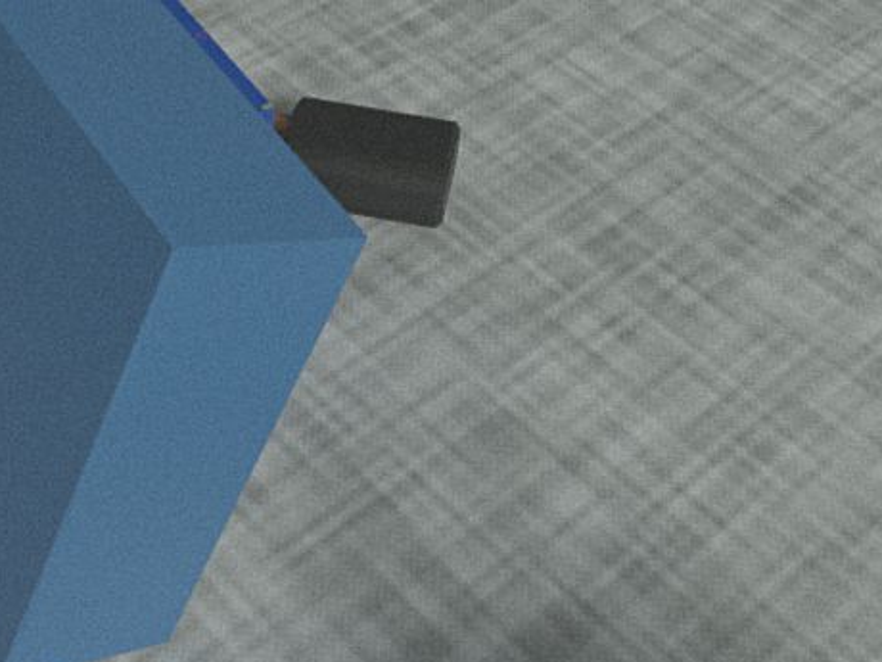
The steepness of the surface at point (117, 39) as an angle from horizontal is 24°.
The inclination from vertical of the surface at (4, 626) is 24°.
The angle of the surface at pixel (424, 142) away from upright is 90°.
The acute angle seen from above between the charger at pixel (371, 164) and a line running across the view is 9°.
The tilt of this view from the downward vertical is 41°.
